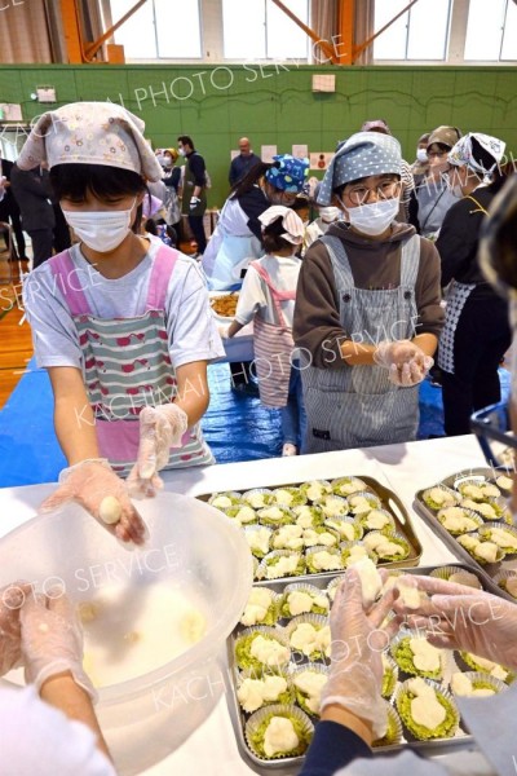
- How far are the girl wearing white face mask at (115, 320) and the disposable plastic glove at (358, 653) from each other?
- 74.1 cm.
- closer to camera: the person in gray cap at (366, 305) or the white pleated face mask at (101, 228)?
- The white pleated face mask.
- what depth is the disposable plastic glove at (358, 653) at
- 70.3 cm.
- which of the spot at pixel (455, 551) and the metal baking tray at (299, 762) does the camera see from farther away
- The spot at pixel (455, 551).
